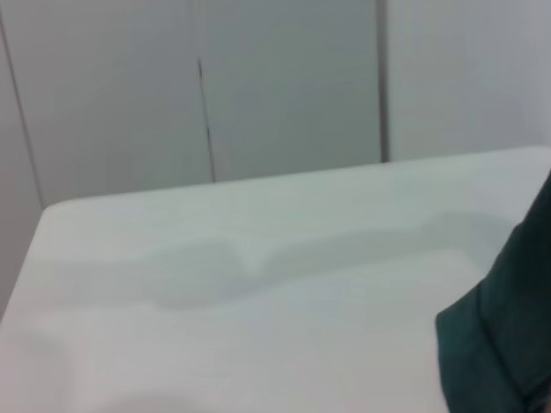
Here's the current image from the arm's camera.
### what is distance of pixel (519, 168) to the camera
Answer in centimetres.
84.0

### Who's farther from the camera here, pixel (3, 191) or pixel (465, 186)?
pixel (3, 191)

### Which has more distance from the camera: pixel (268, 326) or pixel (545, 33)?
pixel (545, 33)

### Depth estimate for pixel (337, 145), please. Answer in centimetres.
142.5

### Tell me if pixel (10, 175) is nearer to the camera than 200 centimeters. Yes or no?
Yes

